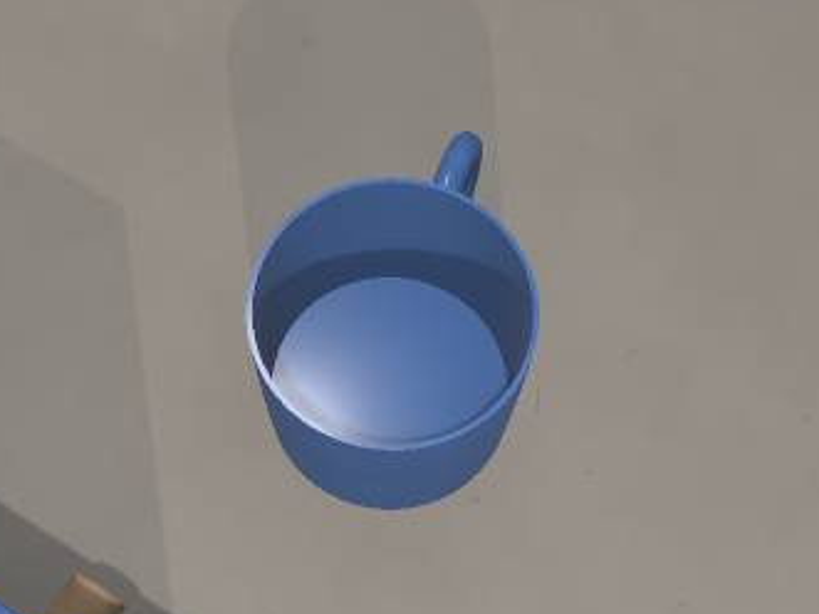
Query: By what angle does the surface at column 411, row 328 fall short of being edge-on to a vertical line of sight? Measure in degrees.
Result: 90
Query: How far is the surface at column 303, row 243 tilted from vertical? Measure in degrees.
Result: 1
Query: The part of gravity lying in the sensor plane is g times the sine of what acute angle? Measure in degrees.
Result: 22
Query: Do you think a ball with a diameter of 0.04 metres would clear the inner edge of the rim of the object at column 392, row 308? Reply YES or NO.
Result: YES
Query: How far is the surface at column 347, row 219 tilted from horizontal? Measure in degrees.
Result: 89
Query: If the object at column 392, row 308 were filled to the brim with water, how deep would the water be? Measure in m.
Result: 0.07
